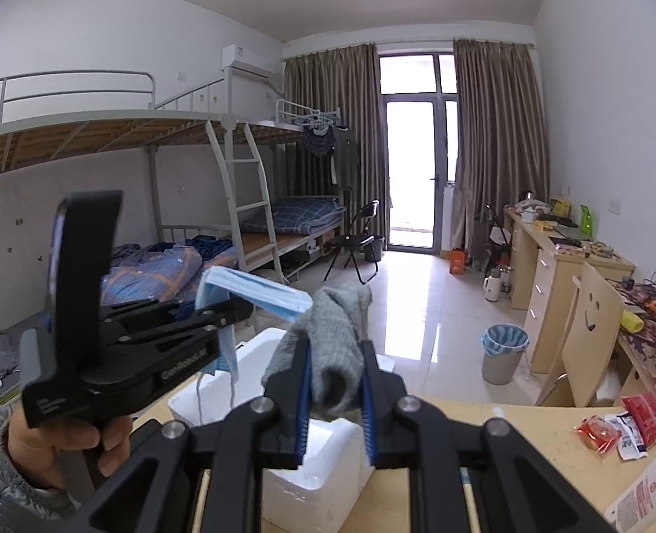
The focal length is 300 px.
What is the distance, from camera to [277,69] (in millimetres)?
3410

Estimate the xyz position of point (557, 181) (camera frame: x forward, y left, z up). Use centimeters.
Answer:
(228.1, -235.2, 89.0)

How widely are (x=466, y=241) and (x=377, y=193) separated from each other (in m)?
1.222

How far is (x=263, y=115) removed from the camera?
11.107 ft

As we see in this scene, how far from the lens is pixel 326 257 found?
3.506 meters

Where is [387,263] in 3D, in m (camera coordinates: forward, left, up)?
(3.319, -0.672, 0.031)

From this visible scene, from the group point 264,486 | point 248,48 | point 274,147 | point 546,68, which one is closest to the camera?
point 264,486

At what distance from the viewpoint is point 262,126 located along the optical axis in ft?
6.790

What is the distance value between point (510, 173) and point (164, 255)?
3.382 m

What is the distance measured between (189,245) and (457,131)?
299.5 cm

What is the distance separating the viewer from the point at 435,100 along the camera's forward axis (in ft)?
9.919

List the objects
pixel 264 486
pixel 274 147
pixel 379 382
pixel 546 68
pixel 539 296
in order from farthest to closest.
pixel 274 147, pixel 546 68, pixel 539 296, pixel 264 486, pixel 379 382

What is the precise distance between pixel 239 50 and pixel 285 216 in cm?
201.8

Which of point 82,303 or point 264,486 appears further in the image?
point 264,486

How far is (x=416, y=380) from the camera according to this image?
1.489 meters

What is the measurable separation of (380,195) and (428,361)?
2.395m

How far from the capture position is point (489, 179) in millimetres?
2864

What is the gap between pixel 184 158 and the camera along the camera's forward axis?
2.477 m

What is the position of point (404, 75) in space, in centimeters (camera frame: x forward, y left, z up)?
(307.1, -94.3, 241.2)

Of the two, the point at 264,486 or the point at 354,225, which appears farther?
the point at 354,225

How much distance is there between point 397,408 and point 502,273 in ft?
8.786

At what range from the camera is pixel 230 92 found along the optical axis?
5.309 ft

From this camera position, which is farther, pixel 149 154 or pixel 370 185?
pixel 370 185
